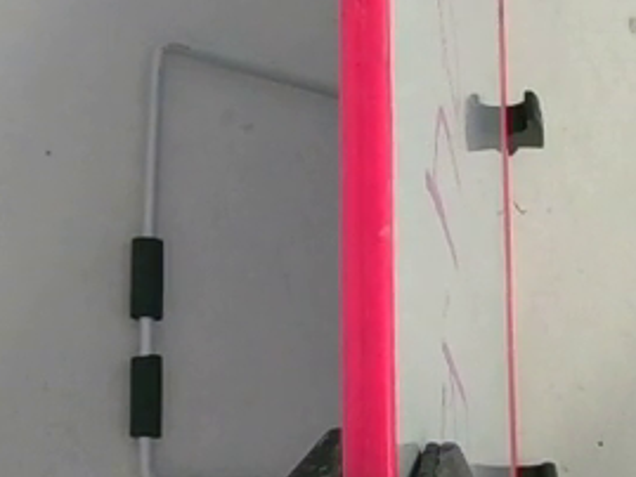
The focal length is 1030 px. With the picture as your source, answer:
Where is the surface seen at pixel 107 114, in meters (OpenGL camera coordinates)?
(-0.068, 0.040, -0.350)

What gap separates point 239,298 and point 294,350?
0.092 ft

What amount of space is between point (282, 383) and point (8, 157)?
0.117 meters

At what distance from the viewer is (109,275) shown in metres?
0.337

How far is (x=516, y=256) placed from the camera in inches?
17.61

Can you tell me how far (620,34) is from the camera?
0.527 meters

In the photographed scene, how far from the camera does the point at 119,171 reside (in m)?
0.348

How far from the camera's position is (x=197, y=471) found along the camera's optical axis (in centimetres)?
33.8

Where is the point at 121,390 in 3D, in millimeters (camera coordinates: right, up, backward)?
(-62, -49, -331)

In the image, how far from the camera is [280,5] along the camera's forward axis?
0.401 metres

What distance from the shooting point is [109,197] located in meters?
0.343

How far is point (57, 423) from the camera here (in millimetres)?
317

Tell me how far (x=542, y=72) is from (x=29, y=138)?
25.0cm

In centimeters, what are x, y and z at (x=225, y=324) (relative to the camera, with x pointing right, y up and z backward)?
(-3.1, -3.0, -35.7)

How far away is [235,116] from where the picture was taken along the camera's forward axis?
0.379m

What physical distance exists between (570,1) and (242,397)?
0.901 ft
